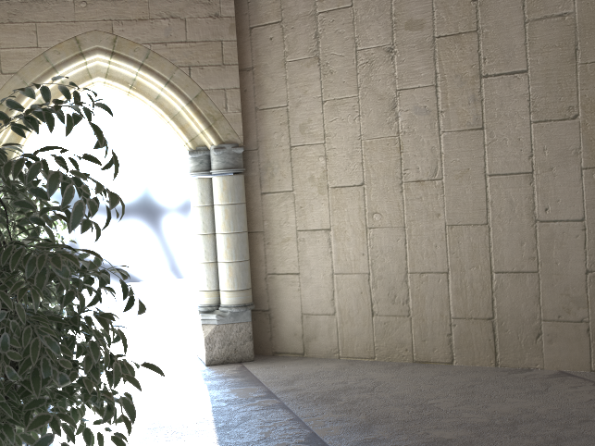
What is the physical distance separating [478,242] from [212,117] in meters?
2.28

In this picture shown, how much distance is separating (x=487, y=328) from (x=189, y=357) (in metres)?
2.53

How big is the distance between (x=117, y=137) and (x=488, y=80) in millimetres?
3902

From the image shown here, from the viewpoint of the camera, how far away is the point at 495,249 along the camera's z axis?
19.2 ft

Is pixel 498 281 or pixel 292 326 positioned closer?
pixel 498 281

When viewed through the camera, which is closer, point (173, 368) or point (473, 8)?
point (473, 8)

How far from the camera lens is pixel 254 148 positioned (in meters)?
6.81

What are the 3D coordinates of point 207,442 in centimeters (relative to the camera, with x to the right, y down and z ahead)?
(-48, 119, 435)

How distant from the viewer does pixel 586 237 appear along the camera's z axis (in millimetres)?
5562

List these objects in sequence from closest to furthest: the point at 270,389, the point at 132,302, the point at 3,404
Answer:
the point at 3,404
the point at 132,302
the point at 270,389

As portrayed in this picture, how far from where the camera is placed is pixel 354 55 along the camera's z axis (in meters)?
6.32

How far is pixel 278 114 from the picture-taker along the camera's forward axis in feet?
21.9

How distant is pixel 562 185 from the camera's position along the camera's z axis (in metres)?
5.62

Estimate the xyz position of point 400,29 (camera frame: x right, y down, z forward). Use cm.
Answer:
(74, -141, 613)

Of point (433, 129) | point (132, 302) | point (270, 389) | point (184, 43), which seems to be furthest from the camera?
point (184, 43)

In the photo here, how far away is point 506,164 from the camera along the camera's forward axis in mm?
5799

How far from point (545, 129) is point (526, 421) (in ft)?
6.94

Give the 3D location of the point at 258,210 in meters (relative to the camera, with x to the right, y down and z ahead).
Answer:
(-0.32, -0.10, 6.82)

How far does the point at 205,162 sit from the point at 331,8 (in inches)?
60.7

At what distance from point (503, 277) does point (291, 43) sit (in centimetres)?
245

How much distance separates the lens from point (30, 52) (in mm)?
6176

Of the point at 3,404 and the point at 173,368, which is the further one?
the point at 173,368

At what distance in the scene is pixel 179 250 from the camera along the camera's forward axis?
8.34m
